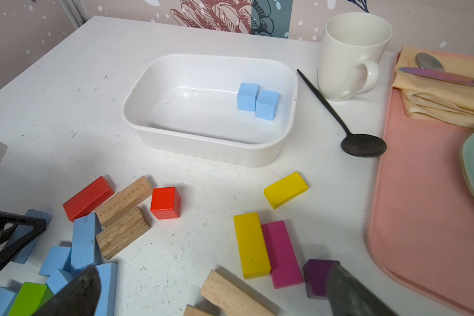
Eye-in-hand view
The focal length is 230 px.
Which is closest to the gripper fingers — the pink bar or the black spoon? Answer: The pink bar.
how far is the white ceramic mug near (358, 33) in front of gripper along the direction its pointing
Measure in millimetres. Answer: 310 mm.
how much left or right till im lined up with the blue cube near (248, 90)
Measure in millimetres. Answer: 52 mm to the right.
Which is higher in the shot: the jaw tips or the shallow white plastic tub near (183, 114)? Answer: The shallow white plastic tub near (183, 114).
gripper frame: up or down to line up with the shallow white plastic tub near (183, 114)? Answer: Down.
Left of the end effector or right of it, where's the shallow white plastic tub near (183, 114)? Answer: Left.
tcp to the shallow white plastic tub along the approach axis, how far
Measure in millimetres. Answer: 316 mm.
